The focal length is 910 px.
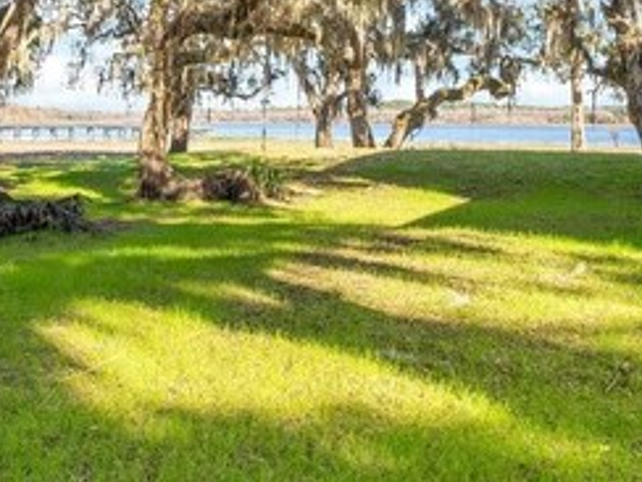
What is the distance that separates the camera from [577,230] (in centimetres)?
992

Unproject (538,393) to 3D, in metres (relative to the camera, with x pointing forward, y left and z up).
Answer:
(4.41, -0.96, -0.68)

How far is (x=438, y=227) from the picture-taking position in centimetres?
1024

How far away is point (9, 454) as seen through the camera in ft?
11.4

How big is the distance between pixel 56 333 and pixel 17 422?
5.26 feet

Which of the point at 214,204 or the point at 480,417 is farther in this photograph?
the point at 214,204

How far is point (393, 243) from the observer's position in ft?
29.8

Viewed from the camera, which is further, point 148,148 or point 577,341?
point 148,148

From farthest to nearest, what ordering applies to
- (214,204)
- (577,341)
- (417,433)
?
(214,204), (577,341), (417,433)

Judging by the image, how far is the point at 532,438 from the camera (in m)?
3.81

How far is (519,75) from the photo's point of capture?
2828 centimetres

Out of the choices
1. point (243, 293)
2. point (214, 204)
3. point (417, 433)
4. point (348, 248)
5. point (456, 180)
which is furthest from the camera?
point (456, 180)

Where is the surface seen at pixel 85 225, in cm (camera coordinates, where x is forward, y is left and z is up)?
(979, 259, 17)

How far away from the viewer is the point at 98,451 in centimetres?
354

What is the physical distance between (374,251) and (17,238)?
365cm

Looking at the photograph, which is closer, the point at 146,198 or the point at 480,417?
the point at 480,417

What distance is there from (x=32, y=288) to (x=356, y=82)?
18370 millimetres

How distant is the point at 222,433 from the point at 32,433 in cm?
78

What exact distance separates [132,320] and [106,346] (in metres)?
0.60

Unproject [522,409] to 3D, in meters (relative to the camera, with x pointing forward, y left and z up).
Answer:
(4.16, -0.84, -0.71)

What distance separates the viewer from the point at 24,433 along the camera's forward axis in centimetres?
369

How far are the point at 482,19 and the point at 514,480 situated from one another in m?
23.9

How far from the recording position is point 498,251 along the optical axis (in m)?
8.57
